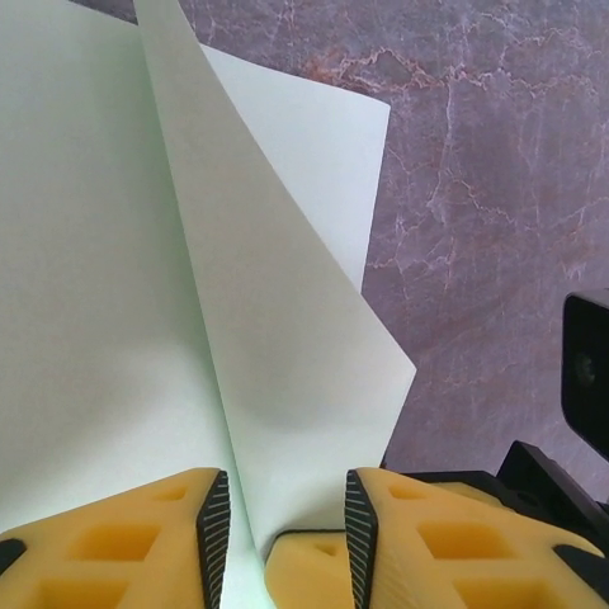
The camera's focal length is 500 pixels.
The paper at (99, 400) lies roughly 4.2 centimeters from the fingertips.
